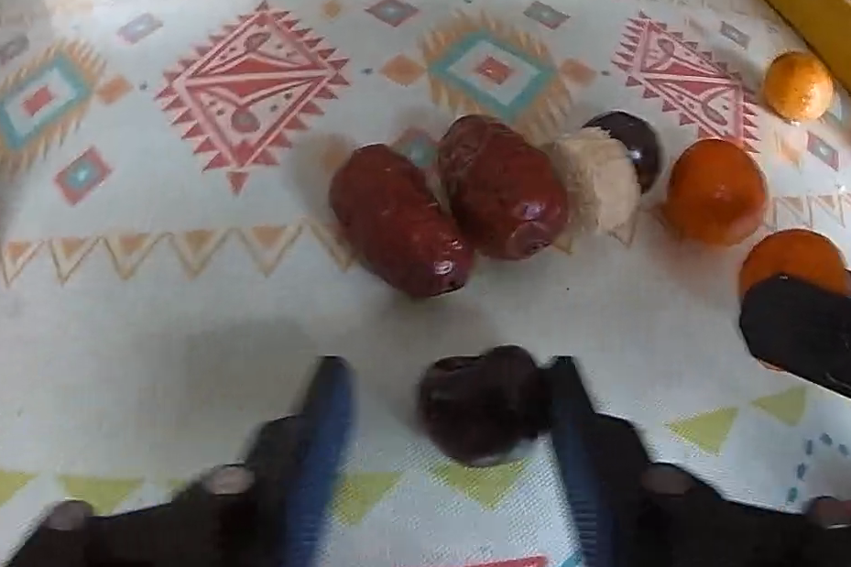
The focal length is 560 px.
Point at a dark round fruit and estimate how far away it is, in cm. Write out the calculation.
Location: (633, 148)
Edges: (606, 112), (658, 174)
Span in pixels = sqrt((658 - 606)**2 + (174 - 112)**2) = 81 px
Real span ~ 2.5 cm
Depth = focal length * real span / span in pixels = 560 * 2.5 / 81 = 17.3 cm
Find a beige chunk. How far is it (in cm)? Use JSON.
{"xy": [600, 181], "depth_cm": 14.4}
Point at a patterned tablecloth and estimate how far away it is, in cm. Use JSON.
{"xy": [228, 343], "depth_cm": 13.3}
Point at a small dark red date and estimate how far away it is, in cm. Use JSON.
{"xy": [477, 403], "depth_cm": 10.8}
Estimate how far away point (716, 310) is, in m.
0.16
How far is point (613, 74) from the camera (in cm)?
22.5
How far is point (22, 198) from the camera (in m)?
0.15
